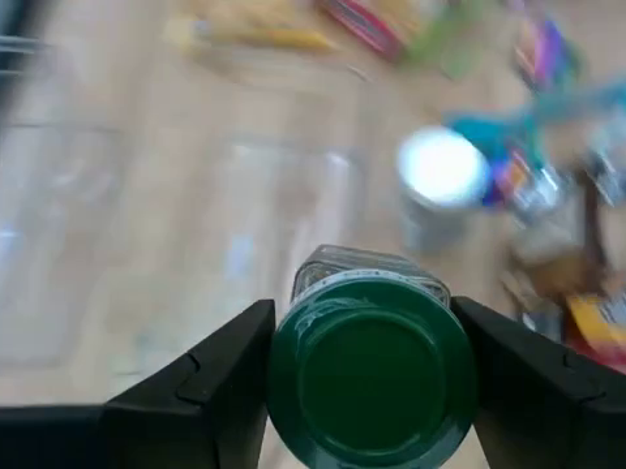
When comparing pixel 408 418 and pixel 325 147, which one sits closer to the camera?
pixel 408 418

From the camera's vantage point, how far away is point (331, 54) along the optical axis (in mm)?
403

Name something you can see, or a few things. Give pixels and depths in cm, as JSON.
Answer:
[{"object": "white-lidded spice jar", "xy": [442, 176], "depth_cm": 24.0}]

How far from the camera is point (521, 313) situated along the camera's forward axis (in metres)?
0.310

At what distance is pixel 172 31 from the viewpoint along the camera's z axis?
0.438 metres

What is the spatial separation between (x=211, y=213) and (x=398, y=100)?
0.635 feet

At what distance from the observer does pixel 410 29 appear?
0.366m

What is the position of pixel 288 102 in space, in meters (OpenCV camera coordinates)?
(-0.022, -0.123, 0.393)

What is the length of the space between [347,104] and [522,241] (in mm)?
193

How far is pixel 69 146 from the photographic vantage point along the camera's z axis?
0.412 meters

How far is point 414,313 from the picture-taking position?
8.2 centimetres

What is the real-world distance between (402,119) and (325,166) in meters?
0.080

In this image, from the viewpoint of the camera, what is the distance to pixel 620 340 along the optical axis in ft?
0.874

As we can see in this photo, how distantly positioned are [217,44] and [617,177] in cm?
36.9

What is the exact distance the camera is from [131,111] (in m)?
0.415

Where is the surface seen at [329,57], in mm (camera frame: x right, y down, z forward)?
(16, -168, 402)

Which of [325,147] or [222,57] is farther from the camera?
[222,57]

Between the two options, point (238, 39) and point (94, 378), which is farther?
point (238, 39)
